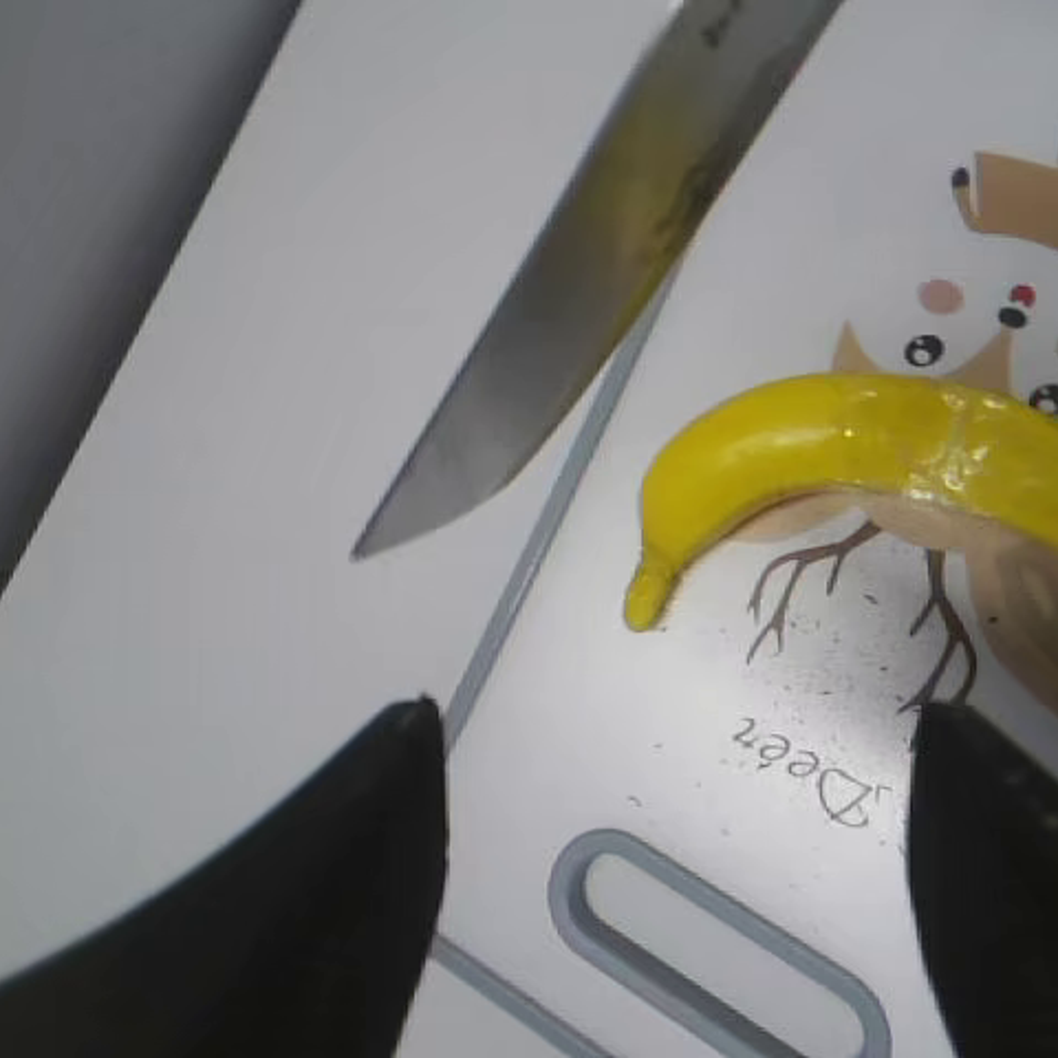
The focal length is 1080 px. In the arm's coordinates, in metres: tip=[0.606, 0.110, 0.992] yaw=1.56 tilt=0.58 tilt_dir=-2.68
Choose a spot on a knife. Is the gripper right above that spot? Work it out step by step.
Knife: pixel (695, 104)
Going straight down, the gripper lands at: (867, 716)
Offset right in the image ~ -0.051 m
Offset up in the image ~ 0.195 m
Image right, in the arm's axes = (cos(yaw), sin(yaw)) = (cos(1.56), sin(1.56)) = (0.011, 1.000)
Image up, in the arm's axes = (-sin(yaw), cos(yaw)) = (-1.000, 0.011)
Move = offset right * image right + offset up * image up = -0.051 * (0.011, 1.000) + 0.195 * (-1.000, 0.011) = (-0.196, -0.049) m
Goal = tip + move = (0.606, 0.110) + (-0.196, -0.049) = (0.410, 0.061) m
Distance to move = sqrt((-0.196)**2 + (-0.049)**2) = 0.202 m
Lined up (within 0.02 m)? 0.202 >= 0.02, so no
